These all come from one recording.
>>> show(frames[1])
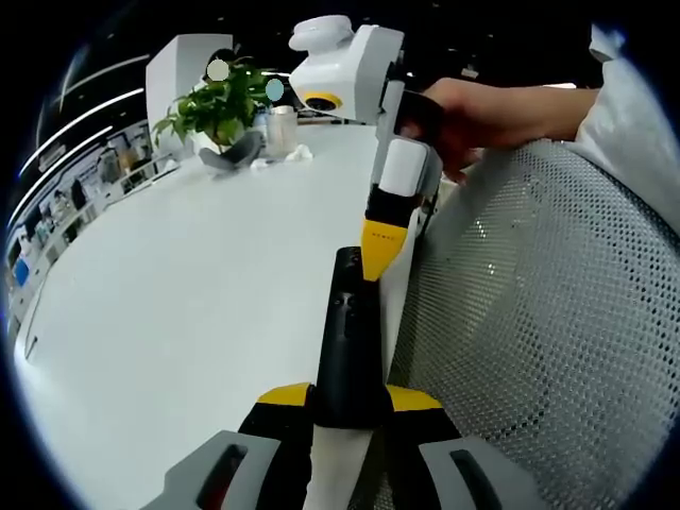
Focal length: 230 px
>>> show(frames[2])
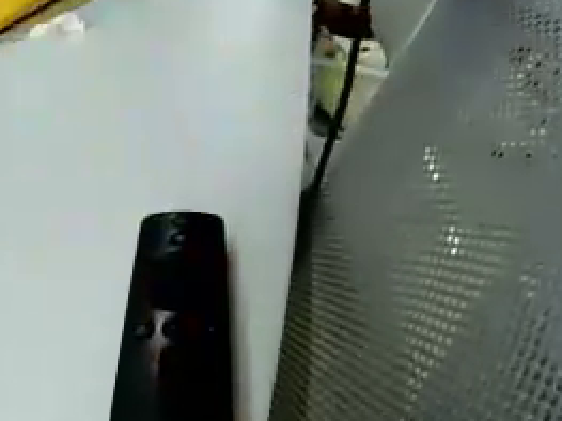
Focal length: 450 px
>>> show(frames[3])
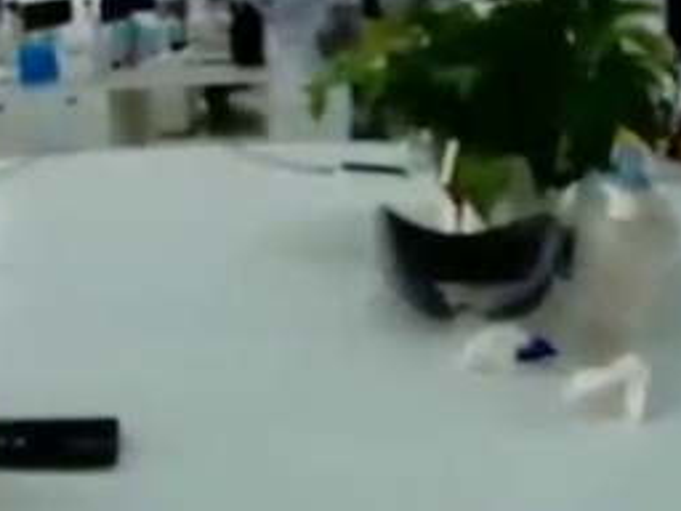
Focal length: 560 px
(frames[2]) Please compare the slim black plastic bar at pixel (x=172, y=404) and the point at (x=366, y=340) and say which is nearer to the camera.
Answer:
For the slim black plastic bar at pixel (x=172, y=404) versus the point at (x=366, y=340), closer to the camera is the slim black plastic bar at pixel (x=172, y=404).
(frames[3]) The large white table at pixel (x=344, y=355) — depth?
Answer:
From the lens, the large white table at pixel (x=344, y=355) is about 43.5 centimeters away.
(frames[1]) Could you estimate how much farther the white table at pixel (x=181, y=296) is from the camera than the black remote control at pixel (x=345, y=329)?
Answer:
The distance from the camera to the white table at pixel (x=181, y=296) minus the distance to the black remote control at pixel (x=345, y=329) comes out to 3.7 centimeters.
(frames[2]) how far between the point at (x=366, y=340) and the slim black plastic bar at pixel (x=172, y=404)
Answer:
The slim black plastic bar at pixel (x=172, y=404) lies at a distance from the point at (x=366, y=340) of about 8.1 centimeters.
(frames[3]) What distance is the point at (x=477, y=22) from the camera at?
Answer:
In camera coordinates, the point at (x=477, y=22) has a depth of 48.4 centimeters.
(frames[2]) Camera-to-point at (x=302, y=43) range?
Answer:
The point at (x=302, y=43) lies at roughly 49.4 centimeters from the camera.
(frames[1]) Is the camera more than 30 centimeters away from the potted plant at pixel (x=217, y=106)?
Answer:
Yes
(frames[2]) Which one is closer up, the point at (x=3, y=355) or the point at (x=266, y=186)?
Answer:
Comparing the point at (x=3, y=355) and the point at (x=266, y=186), the smaller distance from the camera belongs to the point at (x=3, y=355).
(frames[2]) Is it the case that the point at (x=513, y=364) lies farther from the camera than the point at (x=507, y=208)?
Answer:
No
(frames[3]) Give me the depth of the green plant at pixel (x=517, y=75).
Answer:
Seen from the camera, the green plant at pixel (x=517, y=75) lies at a depth of 46.4 centimeters.
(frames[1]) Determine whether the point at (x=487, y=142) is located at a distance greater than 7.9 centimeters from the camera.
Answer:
Yes
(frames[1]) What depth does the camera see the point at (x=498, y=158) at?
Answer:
Measured from the camera, the point at (x=498, y=158) is 14.0 centimeters away.
